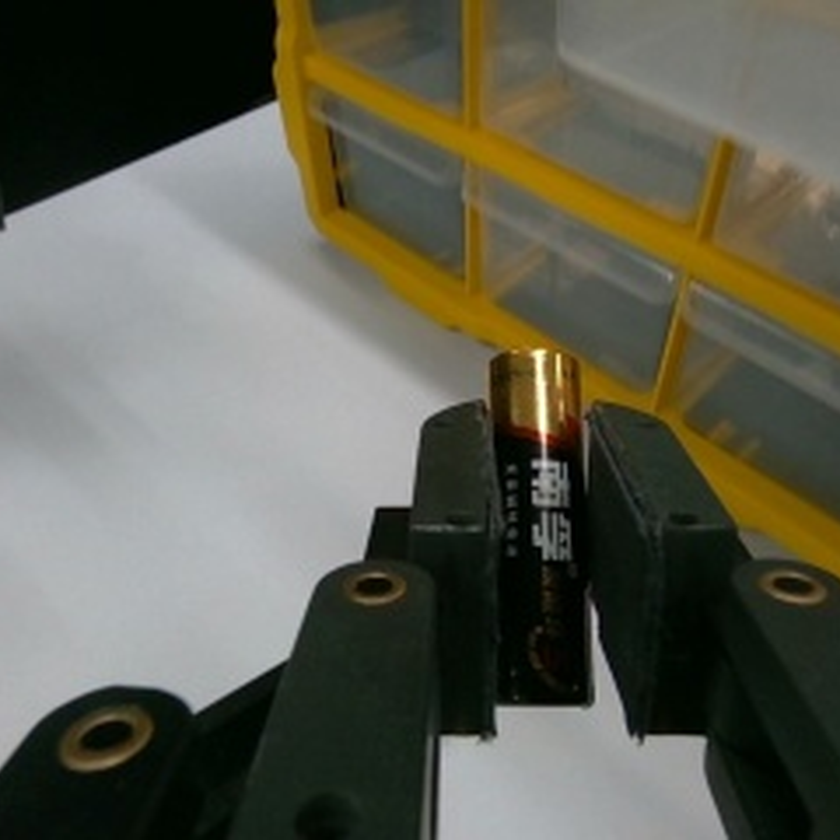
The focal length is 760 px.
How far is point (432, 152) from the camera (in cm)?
36.1
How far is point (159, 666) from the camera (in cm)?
30.2
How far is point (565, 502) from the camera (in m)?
0.093
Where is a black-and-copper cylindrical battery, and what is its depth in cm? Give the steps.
Location: (544, 677)
Edges: (536, 351), (545, 701)
Span in pixels = sqrt((545 - 536)^2 + (701 - 351)^2) = 350 px
Physical span ≈ 4.1 cm
Distance from the camera = focal length * physical span / span in pixels = 760 * 4.1 / 350 = 8.9 cm
